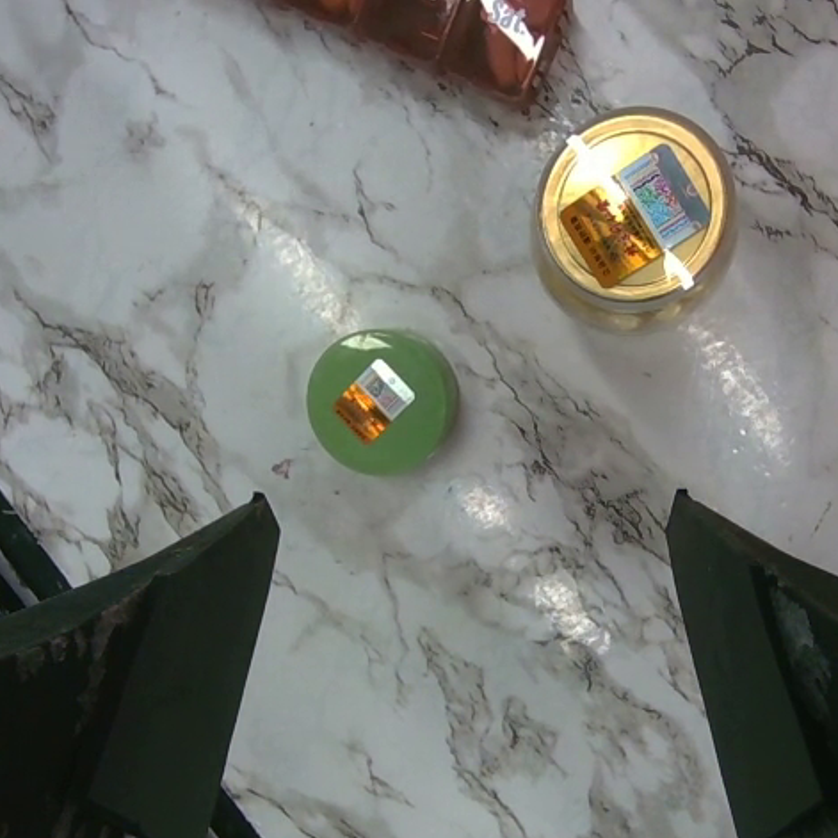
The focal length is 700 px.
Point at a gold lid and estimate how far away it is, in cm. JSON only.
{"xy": [660, 262], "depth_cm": 13.8}
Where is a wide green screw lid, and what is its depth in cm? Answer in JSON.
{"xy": [383, 386], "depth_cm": 23.2}
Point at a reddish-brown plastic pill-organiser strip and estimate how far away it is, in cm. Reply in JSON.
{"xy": [499, 41], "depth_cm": 20.5}
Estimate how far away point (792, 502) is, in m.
0.233
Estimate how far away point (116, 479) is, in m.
0.273
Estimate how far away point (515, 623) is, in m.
0.255
